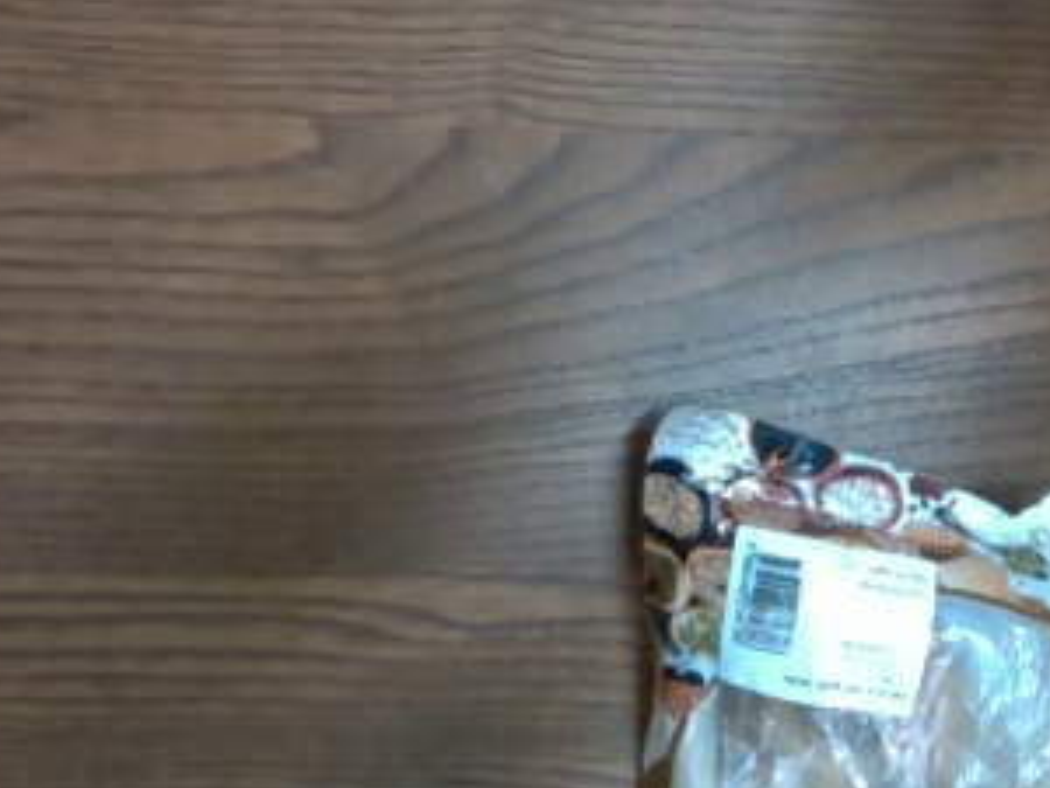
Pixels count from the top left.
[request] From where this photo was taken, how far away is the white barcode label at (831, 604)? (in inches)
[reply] Its depth is about 10.6 inches.
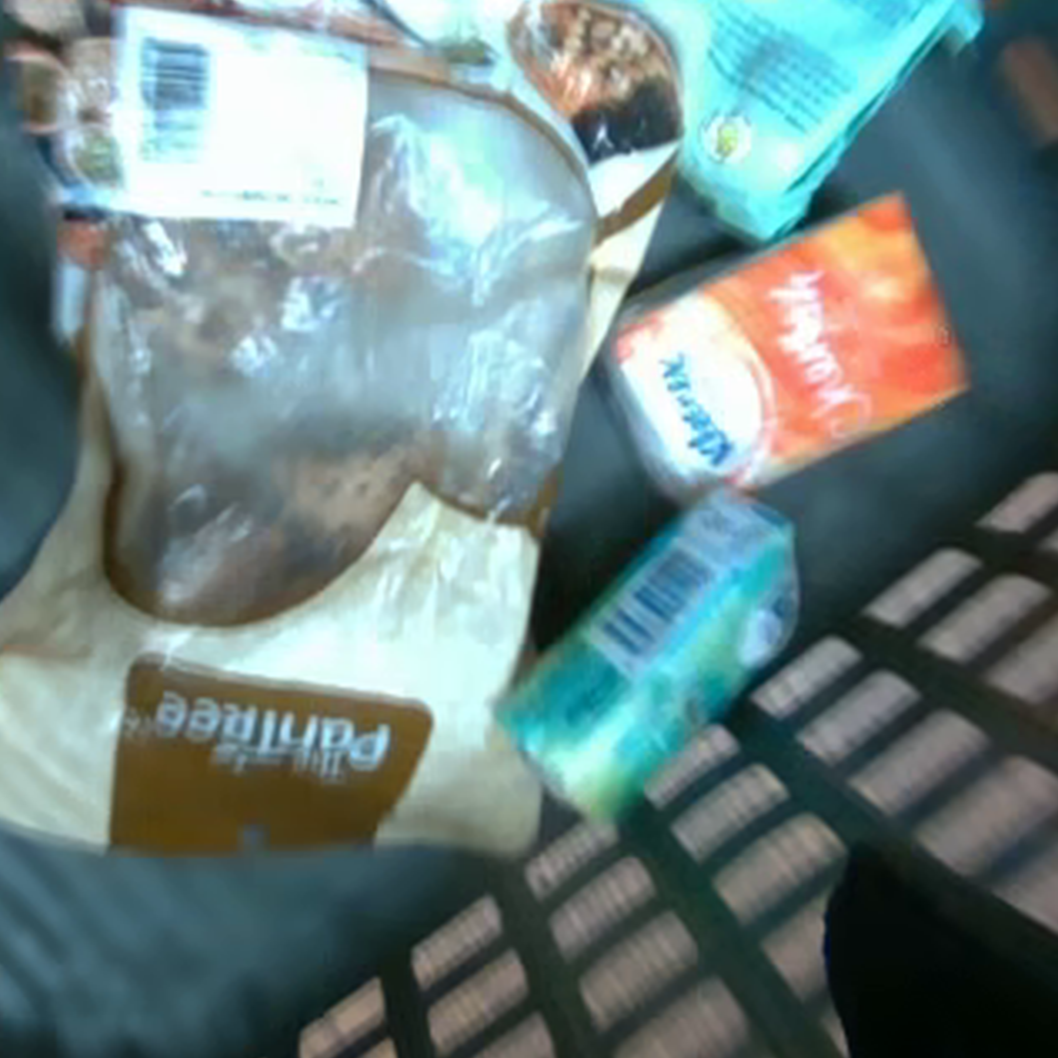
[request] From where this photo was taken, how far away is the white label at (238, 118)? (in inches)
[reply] Its depth is about 8.7 inches.
